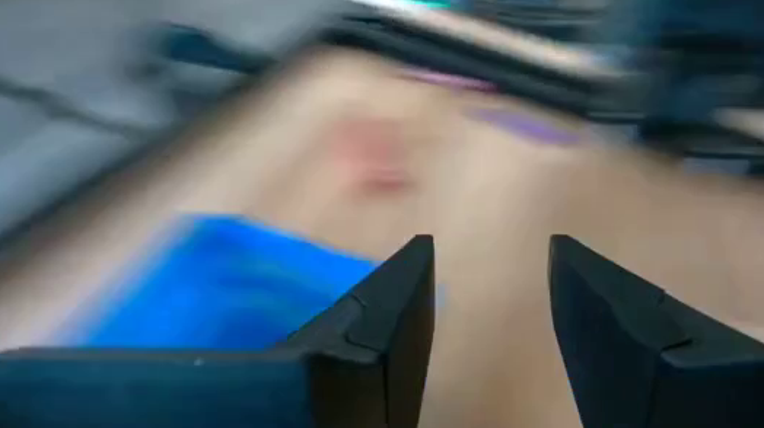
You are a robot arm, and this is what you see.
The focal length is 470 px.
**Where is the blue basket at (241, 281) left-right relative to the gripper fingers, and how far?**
I'd say 11.7 centimeters to the left.

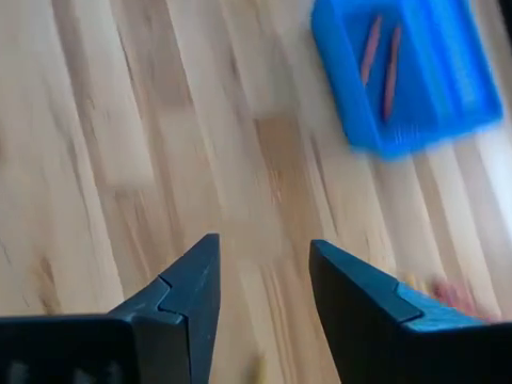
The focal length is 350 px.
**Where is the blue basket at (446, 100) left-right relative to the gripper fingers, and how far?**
I'd say 16.6 centimeters to the right.

